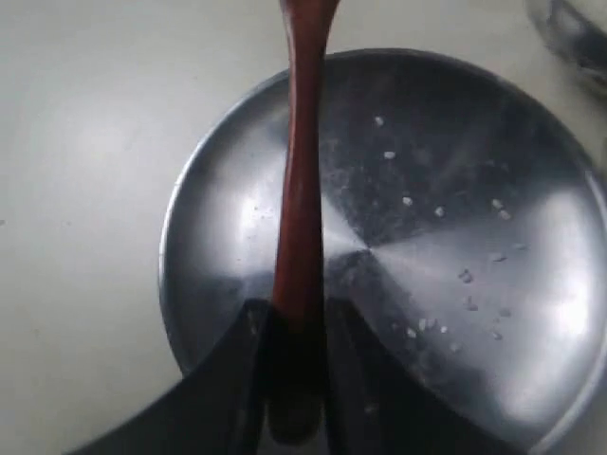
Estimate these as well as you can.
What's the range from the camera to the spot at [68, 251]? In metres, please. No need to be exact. About 0.25 meters from the camera.
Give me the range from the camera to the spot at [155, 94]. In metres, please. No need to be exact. Its depth is about 0.27 meters.
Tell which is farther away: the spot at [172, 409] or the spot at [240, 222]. The spot at [240, 222], by depth.
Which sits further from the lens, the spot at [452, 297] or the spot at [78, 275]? The spot at [78, 275], I'd say.
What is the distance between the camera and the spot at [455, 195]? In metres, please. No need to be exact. 0.21 meters or so.
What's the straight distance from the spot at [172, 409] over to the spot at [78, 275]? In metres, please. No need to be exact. I get 0.20 meters.
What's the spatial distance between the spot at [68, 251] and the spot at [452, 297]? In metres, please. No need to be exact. Roughly 0.20 meters.
